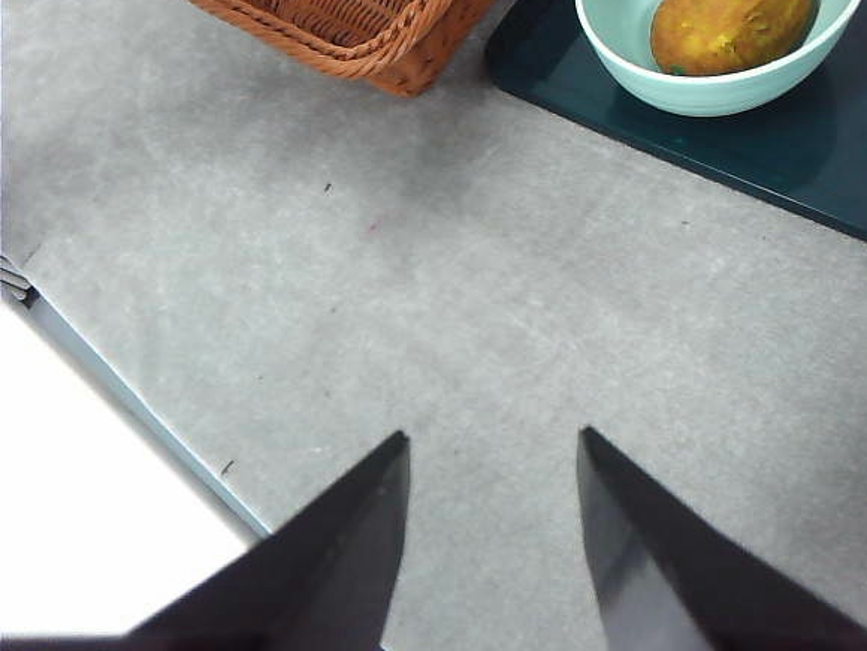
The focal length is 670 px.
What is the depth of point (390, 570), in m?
0.107
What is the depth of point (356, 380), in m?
0.329
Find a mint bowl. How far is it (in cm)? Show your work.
Pixel: (716, 87)
Edges: (580, 24), (848, 24)
Span in pixels = 848 - 580 = 268 px
Actual span ~ 10.4 cm
Distance from the camera = focal length * actual span / span in pixels = 670 * 10.4 / 268 = 26.0 cm
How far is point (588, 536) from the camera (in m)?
0.112
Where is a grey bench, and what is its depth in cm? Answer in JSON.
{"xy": [450, 322], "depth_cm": 32.6}
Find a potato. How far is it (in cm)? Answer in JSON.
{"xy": [733, 11], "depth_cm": 28.8}
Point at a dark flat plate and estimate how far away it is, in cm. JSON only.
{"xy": [837, 157], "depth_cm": 29.8}
